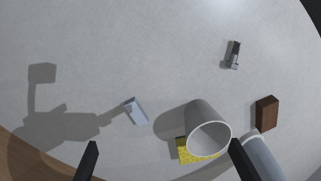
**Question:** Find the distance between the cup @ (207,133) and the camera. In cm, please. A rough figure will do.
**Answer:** Roughly 31 centimetres.

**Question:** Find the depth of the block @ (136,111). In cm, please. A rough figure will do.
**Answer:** Maybe 30 centimetres.

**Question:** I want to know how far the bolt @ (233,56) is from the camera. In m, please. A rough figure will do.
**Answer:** Maybe 0.27 metres.

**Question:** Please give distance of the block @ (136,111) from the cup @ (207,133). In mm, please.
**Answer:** 148 millimetres or so.

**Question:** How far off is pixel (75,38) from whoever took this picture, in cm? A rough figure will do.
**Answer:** Close to 26 centimetres.

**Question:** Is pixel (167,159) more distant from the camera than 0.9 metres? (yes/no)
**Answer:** no

